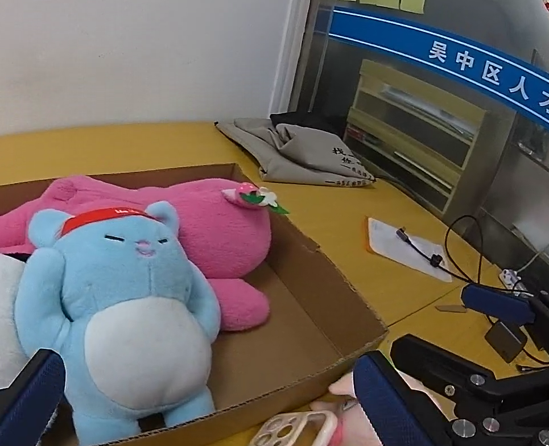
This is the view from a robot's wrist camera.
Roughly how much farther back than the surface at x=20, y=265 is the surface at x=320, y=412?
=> ~0.037 meters
